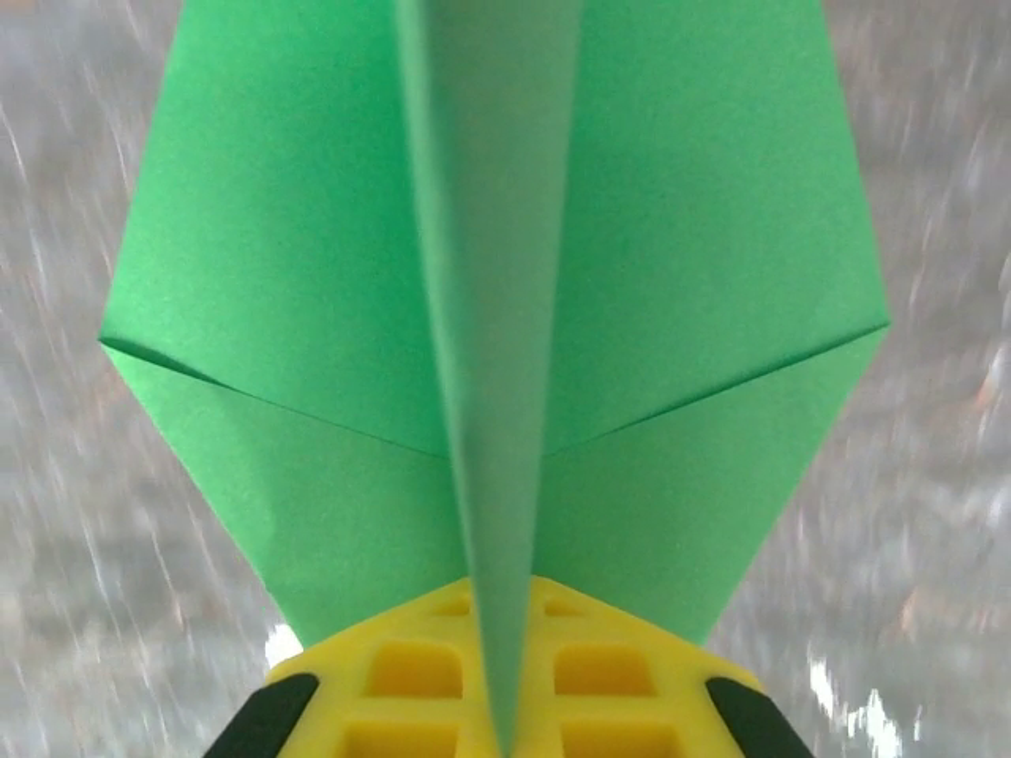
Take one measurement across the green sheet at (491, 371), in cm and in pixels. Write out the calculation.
Real span ≈ 12.8 cm
Endpoints: (120, 371), (860, 371)
Span in the image = 860 - 120 = 740 px
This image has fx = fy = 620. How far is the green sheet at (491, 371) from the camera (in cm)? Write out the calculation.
Depth = focal length * real span / span in the image = 620 * 12.8 / 740 = 10.7 cm
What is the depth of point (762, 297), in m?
0.107
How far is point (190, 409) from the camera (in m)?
0.099
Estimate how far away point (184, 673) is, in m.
0.174
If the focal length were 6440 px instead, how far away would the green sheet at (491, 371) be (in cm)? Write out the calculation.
Depth = focal length * real span / span in the image = 6440 * 12.8 / 740 = 111.4 cm
